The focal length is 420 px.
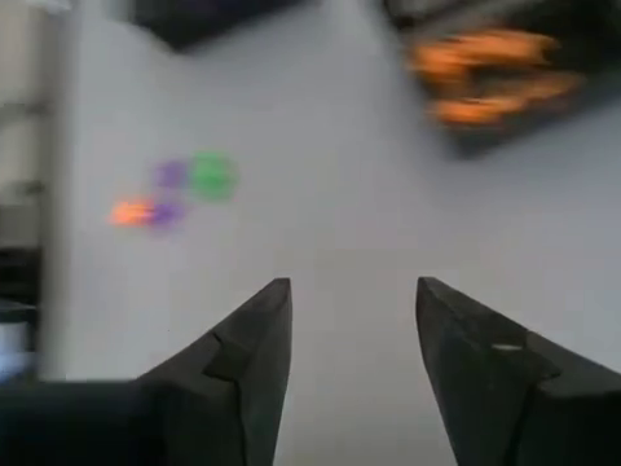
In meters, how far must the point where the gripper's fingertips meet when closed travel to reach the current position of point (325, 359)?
0.126

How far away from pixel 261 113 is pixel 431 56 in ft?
0.387

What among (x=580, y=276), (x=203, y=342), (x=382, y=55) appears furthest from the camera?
(x=382, y=55)

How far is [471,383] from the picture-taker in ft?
0.252

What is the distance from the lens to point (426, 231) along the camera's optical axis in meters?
0.235

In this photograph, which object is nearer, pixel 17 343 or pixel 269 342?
pixel 269 342

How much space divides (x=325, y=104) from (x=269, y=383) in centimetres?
23.7

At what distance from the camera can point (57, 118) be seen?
0.353 metres

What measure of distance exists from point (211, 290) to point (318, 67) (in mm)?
170

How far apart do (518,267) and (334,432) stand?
0.126m

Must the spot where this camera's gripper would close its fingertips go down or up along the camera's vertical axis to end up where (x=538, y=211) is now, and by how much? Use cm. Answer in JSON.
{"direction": "up", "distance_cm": 2.9}

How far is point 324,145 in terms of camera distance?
27.2 cm

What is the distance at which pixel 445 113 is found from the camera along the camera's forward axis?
23.5 centimetres

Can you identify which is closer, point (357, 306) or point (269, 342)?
point (269, 342)

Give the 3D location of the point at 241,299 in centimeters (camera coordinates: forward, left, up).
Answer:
(25.0, 4.1, -3.9)

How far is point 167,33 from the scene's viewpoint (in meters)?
0.311

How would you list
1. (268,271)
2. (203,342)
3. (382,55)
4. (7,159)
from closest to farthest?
1. (203,342)
2. (268,271)
3. (382,55)
4. (7,159)

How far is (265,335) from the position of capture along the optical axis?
7.2cm

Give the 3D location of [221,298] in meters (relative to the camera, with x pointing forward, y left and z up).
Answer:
(0.254, 0.053, -0.039)

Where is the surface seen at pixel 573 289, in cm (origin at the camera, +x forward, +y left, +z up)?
(20.4, -12.9, -2.8)

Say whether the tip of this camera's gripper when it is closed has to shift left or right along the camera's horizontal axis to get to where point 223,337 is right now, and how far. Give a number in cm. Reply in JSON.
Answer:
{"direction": "left", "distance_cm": 2.6}

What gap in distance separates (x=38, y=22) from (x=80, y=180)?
216mm

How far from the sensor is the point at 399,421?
20.5cm

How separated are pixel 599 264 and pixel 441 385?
0.163m

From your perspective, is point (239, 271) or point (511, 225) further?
point (239, 271)

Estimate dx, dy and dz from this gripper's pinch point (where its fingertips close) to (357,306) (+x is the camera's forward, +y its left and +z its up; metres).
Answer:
(0.121, -0.014, -0.022)

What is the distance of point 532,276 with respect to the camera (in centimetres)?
21.2
